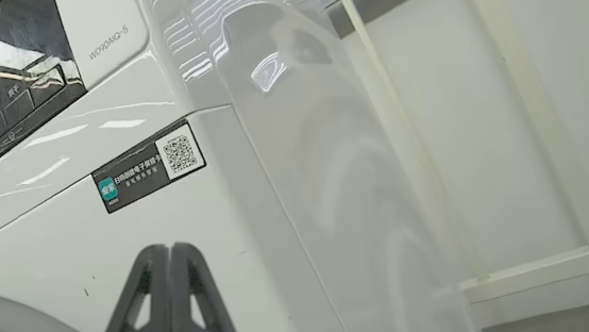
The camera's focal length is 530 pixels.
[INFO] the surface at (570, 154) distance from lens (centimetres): 112.6
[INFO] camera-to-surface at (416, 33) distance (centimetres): 116.1
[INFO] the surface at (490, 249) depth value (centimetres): 120.8
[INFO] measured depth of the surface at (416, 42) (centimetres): 116.5
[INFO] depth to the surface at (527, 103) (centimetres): 113.7
